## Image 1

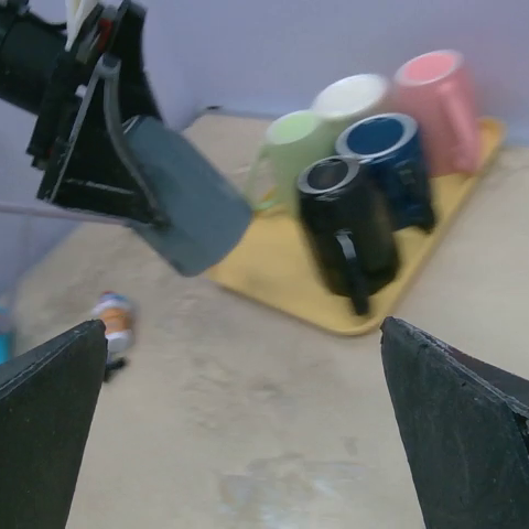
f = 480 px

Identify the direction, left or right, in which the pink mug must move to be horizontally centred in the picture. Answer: left
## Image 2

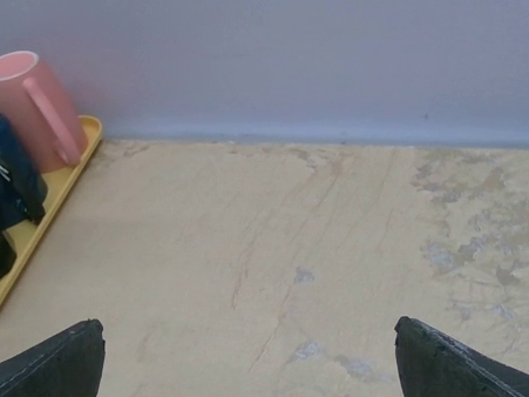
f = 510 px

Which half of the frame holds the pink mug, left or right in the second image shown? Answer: left
